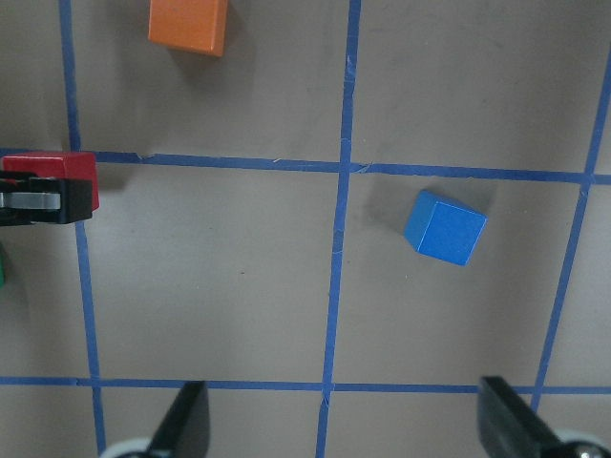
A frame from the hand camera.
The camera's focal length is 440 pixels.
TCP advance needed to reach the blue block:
23 centimeters
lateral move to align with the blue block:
right 11 centimeters
